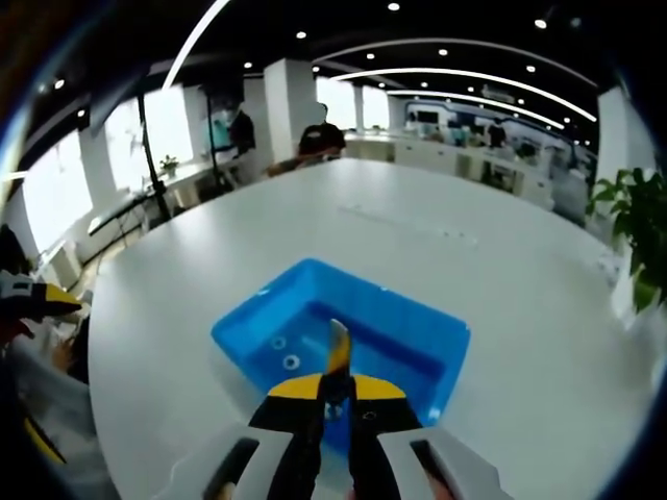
Where along the depth axis is the surface at 430,317, counting from the camera (centimeters)?
15.8 centimeters from the camera.
Estimate the distance from the camera to the surface at 311,317. Report lengths in centimeters.
Close to 22.4 centimeters.
Estimate the distance from the camera to the surface at 310,204. Report lengths in centimeters.
Roughly 50.5 centimeters from the viewpoint.
Which one's nearer, the surface at 412,153 or the surface at 459,206?
The surface at 459,206 is nearer.
From the viewpoint of this shot, is the surface at 472,406 under 30 centimeters away? Write 1 for yes and 0 for no.
1
